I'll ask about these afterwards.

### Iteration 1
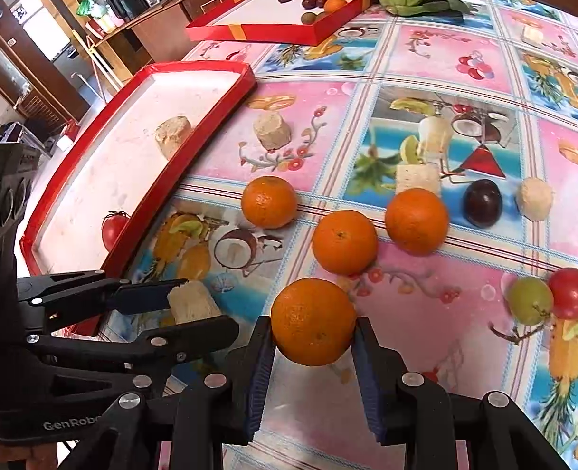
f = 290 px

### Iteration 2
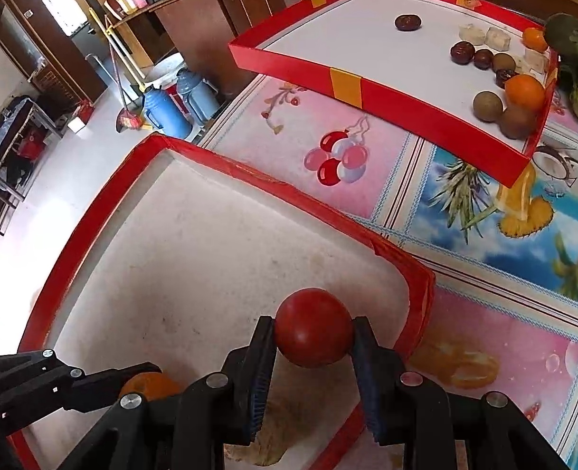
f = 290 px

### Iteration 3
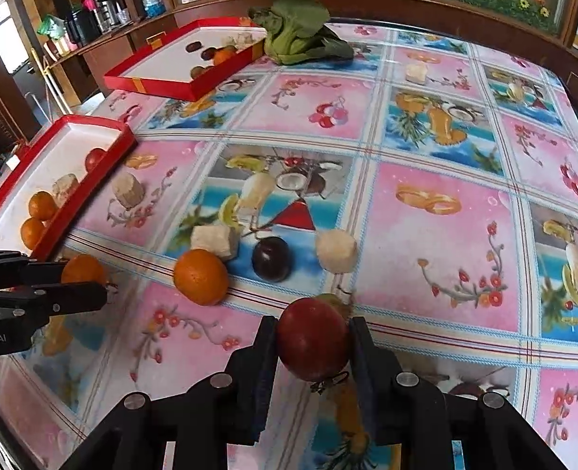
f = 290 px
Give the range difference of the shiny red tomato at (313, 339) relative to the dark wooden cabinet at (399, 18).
-76.0 cm

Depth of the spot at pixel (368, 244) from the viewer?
19.8 cm

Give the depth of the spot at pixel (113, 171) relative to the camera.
28.9 cm

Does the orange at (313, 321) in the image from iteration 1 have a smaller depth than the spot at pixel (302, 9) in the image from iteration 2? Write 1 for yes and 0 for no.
1

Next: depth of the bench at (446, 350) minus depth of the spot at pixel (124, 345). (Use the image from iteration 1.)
2.8 cm

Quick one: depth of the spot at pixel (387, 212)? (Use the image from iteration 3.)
21.0 cm

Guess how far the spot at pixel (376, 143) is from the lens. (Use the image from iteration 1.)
20.4 cm

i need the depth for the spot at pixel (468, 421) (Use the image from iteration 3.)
5.6 cm

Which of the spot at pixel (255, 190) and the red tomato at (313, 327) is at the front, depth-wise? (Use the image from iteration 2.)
The red tomato at (313, 327)

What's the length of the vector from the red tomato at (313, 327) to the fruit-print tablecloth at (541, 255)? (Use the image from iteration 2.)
13.5 cm

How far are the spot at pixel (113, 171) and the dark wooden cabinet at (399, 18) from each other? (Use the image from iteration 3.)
115.0 cm

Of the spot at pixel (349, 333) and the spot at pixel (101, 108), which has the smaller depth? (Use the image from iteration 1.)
The spot at pixel (349, 333)

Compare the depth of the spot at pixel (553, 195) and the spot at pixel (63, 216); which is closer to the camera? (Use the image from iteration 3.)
The spot at pixel (553, 195)

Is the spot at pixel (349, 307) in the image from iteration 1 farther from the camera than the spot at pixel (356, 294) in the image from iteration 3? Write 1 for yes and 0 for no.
0

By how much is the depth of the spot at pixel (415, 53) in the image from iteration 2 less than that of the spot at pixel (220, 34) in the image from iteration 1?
15.2 cm

